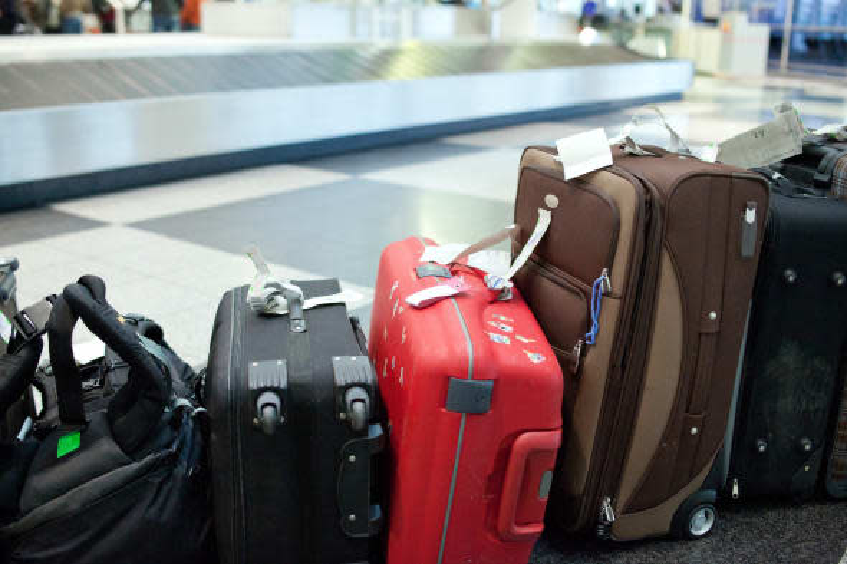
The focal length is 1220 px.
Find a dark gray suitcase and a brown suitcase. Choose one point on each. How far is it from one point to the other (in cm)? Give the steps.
Dark gray suitcase: pixel (292, 432), depth ≈ 203.2 cm
Brown suitcase: pixel (642, 330), depth ≈ 216.5 cm
Gap across the image ≈ 62.7 cm
Depth gap = 216.5 − 203.2 = 13.3 cm
Distance = √(gap across the image² + depth gap²) = √(62.7² + 13.3²) = 64.1 cm
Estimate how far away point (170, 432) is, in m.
2.114
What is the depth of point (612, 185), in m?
2.151
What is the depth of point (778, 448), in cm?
244.5
